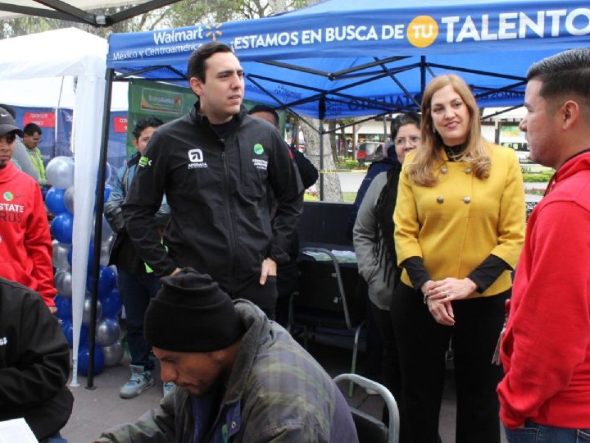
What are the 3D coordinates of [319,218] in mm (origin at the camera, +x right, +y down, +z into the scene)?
(227, -27, 5755)

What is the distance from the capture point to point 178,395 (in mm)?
1725

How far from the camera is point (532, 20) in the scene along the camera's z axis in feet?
10.5

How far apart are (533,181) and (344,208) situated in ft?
53.7

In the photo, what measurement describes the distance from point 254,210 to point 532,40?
1.71m

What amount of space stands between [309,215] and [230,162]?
9.73 feet

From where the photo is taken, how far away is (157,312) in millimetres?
1419

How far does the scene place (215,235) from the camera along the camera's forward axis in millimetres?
2810

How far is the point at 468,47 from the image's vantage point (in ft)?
10.9

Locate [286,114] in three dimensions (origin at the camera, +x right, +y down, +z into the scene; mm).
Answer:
(-119, -1457, 8261)

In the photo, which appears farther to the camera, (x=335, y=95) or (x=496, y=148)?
(x=335, y=95)

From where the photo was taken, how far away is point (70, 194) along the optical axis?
15.3ft

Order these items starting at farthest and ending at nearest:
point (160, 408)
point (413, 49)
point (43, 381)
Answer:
point (413, 49), point (43, 381), point (160, 408)

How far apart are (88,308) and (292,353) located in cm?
372

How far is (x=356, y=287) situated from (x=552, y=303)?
2.86 m

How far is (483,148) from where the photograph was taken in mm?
2683

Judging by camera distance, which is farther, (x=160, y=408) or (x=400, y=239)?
(x=400, y=239)

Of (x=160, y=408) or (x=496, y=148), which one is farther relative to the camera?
(x=496, y=148)

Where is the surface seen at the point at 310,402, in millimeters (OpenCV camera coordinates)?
(33, 402, 1353)

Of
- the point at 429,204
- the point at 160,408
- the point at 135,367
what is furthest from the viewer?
the point at 135,367

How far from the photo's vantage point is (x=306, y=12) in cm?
387

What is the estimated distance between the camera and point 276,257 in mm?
2942

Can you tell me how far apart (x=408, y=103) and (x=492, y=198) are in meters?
5.08
